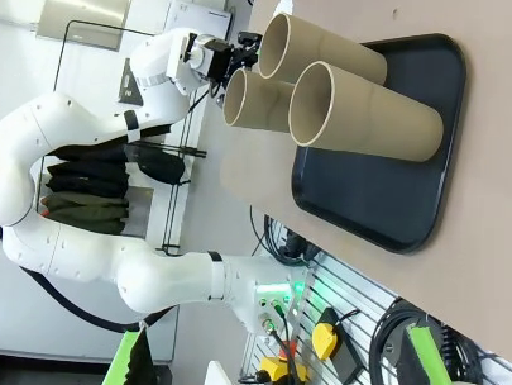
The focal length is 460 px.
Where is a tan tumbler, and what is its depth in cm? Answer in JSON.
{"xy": [341, 112], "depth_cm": 41.2}
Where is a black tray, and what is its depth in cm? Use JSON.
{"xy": [383, 200], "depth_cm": 57.1}
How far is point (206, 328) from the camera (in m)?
3.71
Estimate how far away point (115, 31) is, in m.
3.90
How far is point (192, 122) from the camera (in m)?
4.30
